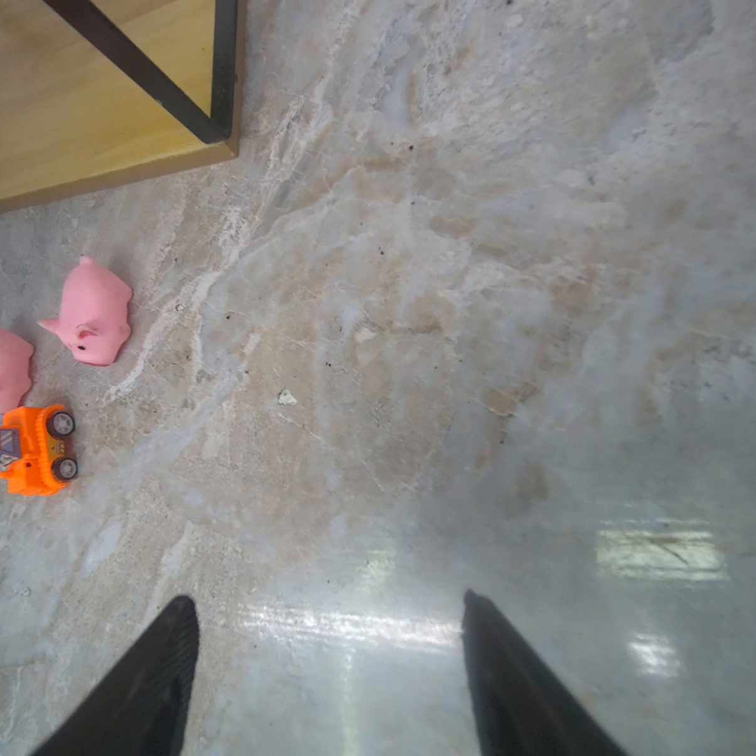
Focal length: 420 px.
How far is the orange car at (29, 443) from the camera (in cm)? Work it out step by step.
Real size ≈ 4.2 cm
Edge pixels: (27, 407), (32, 495)
Size in the image = √((32 - 27)² + (495 - 407)²) = 88 px
Distance from the camera = focal length · real size / size in the image = 420 · 4.2 / 88 = 20.0 cm
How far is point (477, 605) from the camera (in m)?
0.087
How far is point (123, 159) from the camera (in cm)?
22.0
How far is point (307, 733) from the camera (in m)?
0.169
